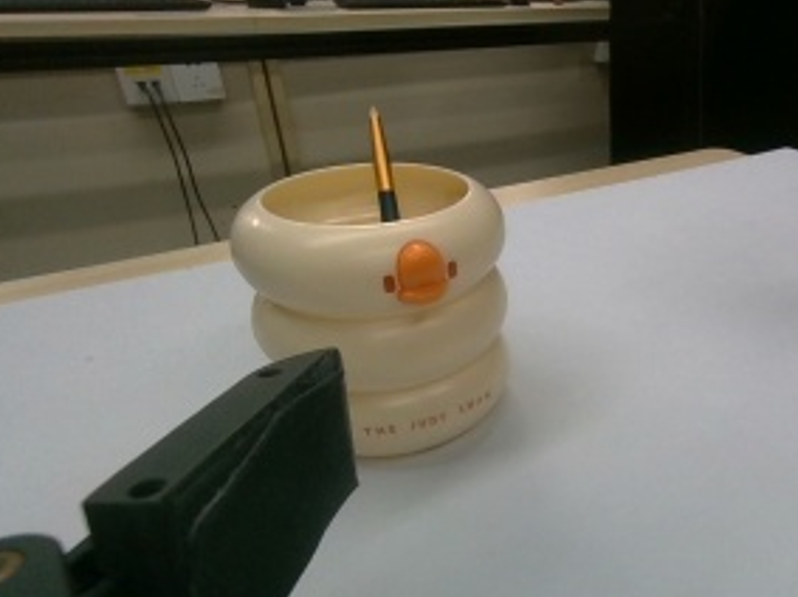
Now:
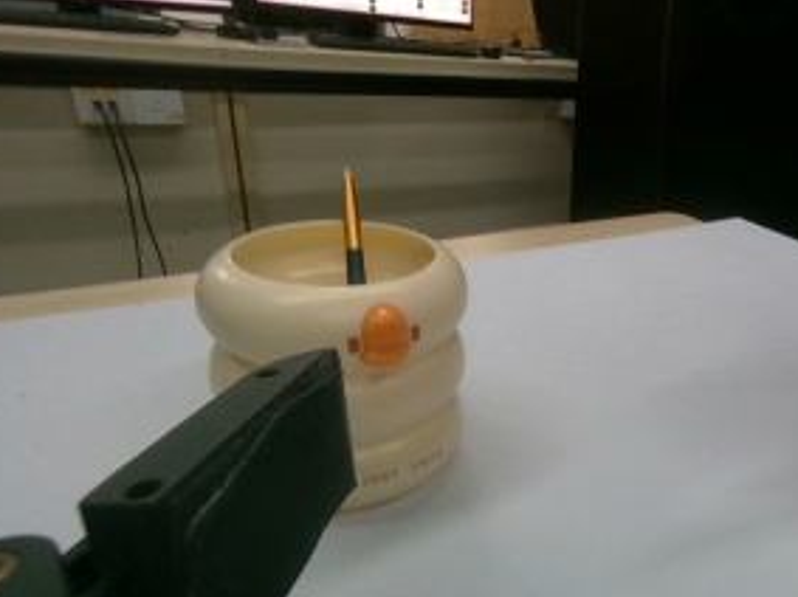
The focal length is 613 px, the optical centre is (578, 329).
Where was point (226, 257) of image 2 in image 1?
[257, 203]
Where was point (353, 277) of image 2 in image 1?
[387, 216]
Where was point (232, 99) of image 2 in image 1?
[267, 70]
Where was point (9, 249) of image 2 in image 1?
[78, 233]
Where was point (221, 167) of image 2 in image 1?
[263, 139]
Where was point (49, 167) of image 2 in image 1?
[104, 151]
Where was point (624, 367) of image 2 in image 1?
[674, 303]
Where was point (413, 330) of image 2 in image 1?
[449, 267]
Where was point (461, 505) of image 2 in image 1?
[512, 446]
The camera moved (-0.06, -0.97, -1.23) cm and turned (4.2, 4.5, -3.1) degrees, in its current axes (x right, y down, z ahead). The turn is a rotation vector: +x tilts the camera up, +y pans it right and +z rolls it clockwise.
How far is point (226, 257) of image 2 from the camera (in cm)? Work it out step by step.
Match in image 1: (257, 203)
Lens distortion: small
Corrected for the turn = (257, 203) rotated by (-4.2, -4.5, 3.1) degrees = (204, 226)
Shift in y = 226 - 257 = -31 px
Pixels from centre = 226 - 329 = -103 px
Depth = (focal length × move down - pixels from centre × move ahead) / shift = (613 × (-0.97) - (-103) × (-1.23)) / (-31) = (-594.61 - 126.69) / (-31) = -721.3 / (-31) = 23.3 cm
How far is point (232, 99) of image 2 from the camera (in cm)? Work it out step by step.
Match in image 1: (267, 70)
Lens distortion: small
Corrected for the turn = (267, 70) rotated by (-4.2, -4.5, 3.1) degrees = (228, 94)
Shift in y = 94 - 99 = -5 px, too small to triangulate
Estimated depth ≈ 130.2 cm
